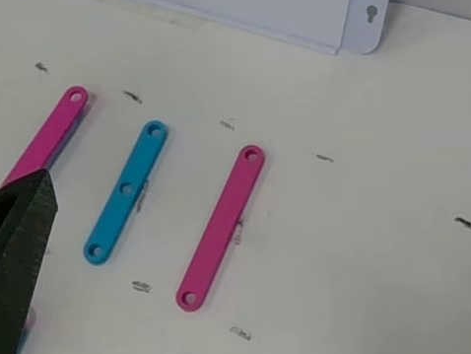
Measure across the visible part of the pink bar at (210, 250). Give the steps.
Real size: about 13.0 cm
Edge pixels: (184, 310), (257, 146)
Apparent size = sqrt((257 - 184)^2 + (310 - 146)^2) = 180 px
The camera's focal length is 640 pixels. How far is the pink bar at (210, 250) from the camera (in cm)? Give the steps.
Depth = focal length * real size / apparent size = 640 * 13.0 / 180 = 46.2 cm
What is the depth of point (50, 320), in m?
0.438
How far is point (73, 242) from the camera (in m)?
0.462
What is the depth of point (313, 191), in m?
0.455
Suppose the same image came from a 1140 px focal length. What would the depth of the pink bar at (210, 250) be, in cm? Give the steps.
Depth = focal length * real size / apparent size = 1140 * 13.0 / 180 = 82.3 cm
